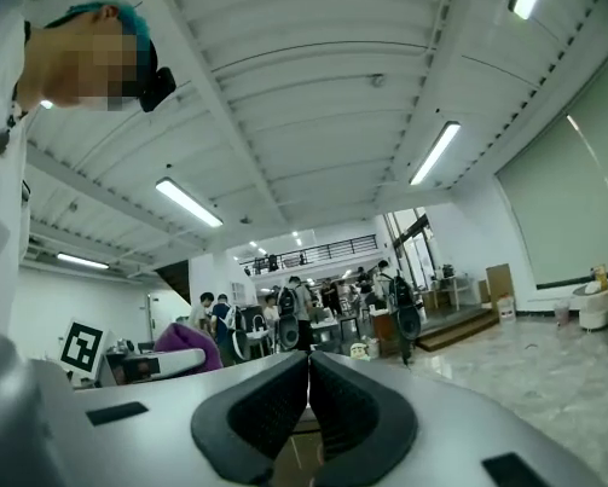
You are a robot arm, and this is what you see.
Input: Can you see whether the surface at 403,198 or the surface at 389,328 is farther from the camera?
Output: surface at 403,198
Input: Depth ordering question: the surface at 278,203 in front of the surface at 242,134 relative to the camera?
Output: no
Input: Tell me whether the surface at 185,254 is closer to the camera than the surface at 427,331.
Output: no
Input: how far away is the surface at 195,291 from the camera in this shot
Give it in centimetres. Number only.
Output: 356
